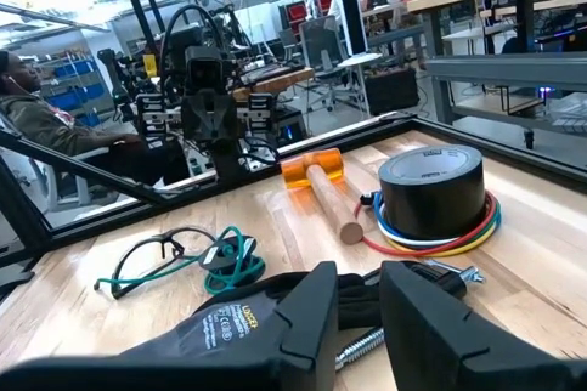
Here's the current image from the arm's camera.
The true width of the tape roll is 0.098 meters.
